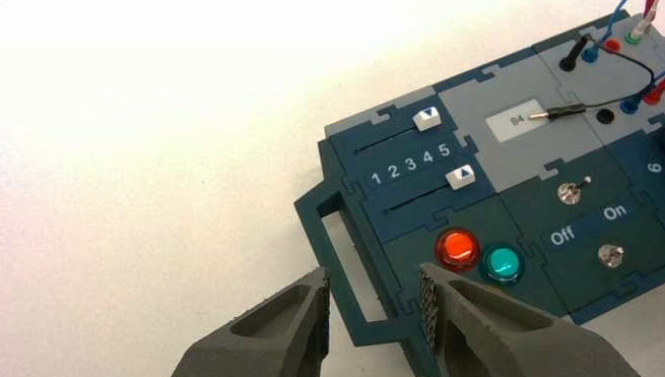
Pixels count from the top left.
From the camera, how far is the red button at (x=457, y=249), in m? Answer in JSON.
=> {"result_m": 0.313}
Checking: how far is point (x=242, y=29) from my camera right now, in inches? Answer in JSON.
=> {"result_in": 20.7}
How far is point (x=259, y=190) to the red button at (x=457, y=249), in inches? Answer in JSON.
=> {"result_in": 8.4}
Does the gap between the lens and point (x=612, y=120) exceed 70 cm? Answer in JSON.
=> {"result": false}
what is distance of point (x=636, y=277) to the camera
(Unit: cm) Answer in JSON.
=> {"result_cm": 30.6}
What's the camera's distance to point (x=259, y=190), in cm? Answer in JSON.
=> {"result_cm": 44.5}
